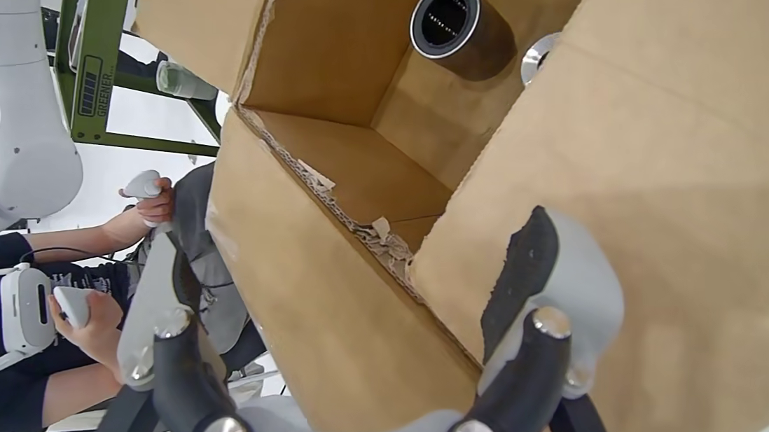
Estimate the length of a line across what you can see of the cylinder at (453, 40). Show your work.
Physical size ~ 5.0 cm
Edge pixels: (434, 61), (490, 4)
Apparent size = sqrt((490 - 434)**2 + (61 - 4)**2) = 80 px
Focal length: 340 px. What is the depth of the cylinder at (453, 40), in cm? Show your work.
Distance = focal length * physical size / apparent size = 340 * 5.0 / 80 = 21.2 cm
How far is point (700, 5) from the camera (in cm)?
7.5
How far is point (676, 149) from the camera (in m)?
0.082
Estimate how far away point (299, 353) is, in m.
0.204
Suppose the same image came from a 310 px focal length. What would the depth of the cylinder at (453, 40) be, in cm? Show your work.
Distance = focal length * physical size / apparent size = 310 * 5.0 / 80 = 19.4 cm
